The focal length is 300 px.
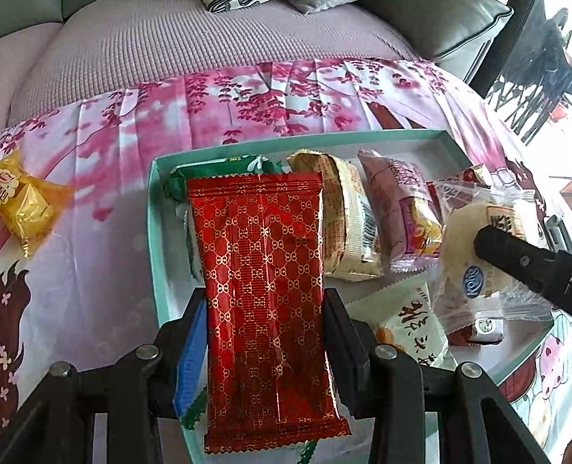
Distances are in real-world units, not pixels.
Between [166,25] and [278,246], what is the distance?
17.64 inches

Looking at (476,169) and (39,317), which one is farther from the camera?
(476,169)

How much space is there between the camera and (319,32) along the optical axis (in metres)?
0.403

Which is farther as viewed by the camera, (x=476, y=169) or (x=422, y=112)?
(x=422, y=112)

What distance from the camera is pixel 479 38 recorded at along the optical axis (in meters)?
0.441

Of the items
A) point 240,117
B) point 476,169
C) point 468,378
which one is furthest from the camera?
point 240,117

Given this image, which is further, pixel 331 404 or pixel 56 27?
pixel 56 27

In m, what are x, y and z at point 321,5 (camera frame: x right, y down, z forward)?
(0.073, -0.404, 0.420)

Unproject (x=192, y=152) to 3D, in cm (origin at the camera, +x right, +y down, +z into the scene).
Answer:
(-6.9, -5.9, 21.0)

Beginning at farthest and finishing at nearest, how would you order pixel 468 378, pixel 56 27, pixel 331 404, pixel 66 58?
1. pixel 56 27
2. pixel 66 58
3. pixel 331 404
4. pixel 468 378

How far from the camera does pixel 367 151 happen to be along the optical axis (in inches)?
9.29

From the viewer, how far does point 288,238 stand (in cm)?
11.9

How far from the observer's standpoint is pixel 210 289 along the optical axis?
11.1 cm

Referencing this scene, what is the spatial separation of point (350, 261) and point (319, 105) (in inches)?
7.92

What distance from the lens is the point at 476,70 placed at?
1.857 feet

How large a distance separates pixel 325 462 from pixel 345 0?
2.178ft

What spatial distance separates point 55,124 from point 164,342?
0.311 meters

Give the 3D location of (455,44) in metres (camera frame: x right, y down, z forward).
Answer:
(0.353, -0.372, 0.445)

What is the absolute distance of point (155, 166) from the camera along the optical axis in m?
0.199

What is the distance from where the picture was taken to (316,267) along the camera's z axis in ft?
0.387

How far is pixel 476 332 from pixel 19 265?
1.148 ft

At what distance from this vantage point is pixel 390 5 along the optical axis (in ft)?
1.548

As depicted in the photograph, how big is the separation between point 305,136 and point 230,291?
6.33 inches
